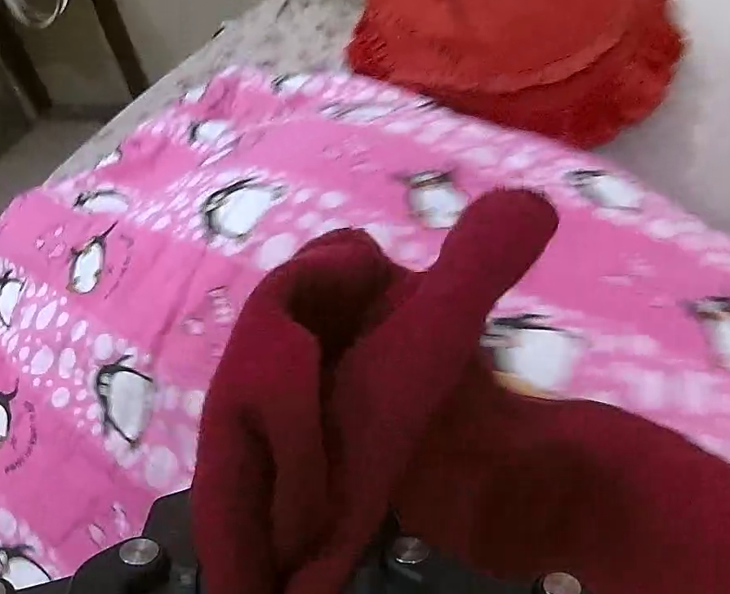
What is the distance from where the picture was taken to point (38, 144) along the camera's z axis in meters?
1.736

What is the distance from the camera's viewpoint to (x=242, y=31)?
2.399ft

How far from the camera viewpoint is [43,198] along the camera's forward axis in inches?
15.05

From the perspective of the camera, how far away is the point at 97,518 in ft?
0.774

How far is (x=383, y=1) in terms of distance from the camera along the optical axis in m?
0.563

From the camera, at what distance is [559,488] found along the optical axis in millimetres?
156

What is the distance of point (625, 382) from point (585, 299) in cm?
5.3

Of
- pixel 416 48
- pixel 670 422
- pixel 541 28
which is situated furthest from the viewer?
pixel 416 48

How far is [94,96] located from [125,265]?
1913 millimetres

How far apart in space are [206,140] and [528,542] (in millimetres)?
441

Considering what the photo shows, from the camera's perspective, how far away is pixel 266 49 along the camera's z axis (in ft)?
2.185

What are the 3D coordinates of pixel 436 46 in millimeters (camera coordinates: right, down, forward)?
(90, -274, 508)

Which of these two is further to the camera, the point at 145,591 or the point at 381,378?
the point at 381,378

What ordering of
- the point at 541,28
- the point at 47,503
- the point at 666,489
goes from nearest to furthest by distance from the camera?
the point at 666,489 → the point at 47,503 → the point at 541,28

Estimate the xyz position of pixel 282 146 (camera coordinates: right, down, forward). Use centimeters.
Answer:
(-5.4, -10.3, 33.2)

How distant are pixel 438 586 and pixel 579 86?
49.0cm

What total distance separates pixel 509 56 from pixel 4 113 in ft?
7.514

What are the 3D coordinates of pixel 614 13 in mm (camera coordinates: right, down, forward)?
(257, -272, 393)

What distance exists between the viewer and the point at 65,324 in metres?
0.294

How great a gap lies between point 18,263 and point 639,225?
45.7 centimetres

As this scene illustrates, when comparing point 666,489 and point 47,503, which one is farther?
point 47,503

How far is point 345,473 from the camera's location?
0.266 ft

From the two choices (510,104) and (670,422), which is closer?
(670,422)
